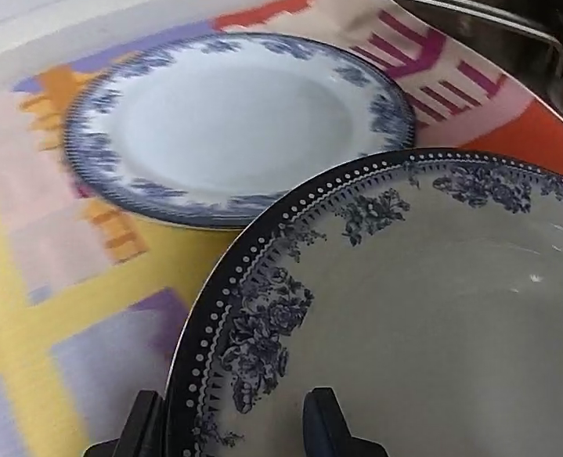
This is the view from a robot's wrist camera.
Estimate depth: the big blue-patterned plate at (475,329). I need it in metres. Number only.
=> 0.153
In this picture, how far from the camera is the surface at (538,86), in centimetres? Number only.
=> 35.1
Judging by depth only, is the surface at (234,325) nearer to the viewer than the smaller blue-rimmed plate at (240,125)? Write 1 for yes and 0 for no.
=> 1
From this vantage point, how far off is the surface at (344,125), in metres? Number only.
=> 0.289
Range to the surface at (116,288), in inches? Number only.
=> 8.1
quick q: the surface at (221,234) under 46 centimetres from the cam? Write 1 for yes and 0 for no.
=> 1
